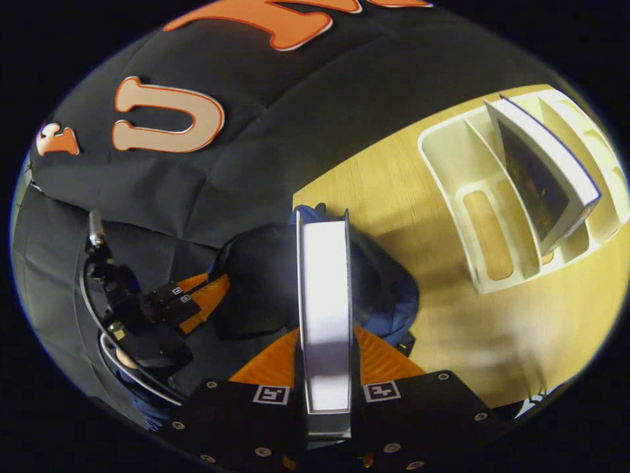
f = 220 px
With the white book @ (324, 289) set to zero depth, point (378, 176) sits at 15.8 inches.
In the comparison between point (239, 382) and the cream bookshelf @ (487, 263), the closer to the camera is point (239, 382).
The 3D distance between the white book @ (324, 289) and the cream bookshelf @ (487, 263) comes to 14.1 inches.
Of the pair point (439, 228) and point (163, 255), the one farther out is point (163, 255).
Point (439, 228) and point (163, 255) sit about 37.3 inches from each other.
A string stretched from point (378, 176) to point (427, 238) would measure 9.3 inches.
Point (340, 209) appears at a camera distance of 23.6 inches.
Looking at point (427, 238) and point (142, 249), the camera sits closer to point (427, 238).
